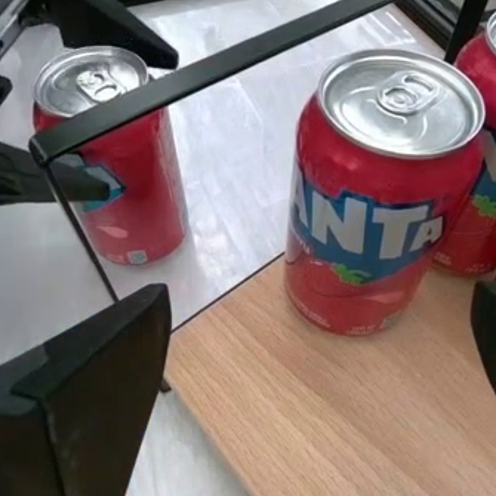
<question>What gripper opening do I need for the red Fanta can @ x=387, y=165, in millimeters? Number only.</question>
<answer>57</answer>
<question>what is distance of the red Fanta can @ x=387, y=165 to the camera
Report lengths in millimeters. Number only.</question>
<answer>149</answer>
